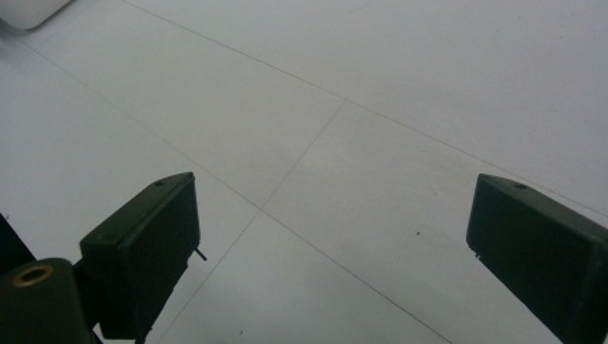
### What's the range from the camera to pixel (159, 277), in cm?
7.5 cm.

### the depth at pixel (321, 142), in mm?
201 mm.

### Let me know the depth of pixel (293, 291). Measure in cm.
16.5 cm.

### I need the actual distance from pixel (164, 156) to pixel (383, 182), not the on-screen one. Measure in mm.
151 mm.

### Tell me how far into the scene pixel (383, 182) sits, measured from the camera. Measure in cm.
18.2 cm.

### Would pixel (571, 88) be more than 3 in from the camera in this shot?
Yep.

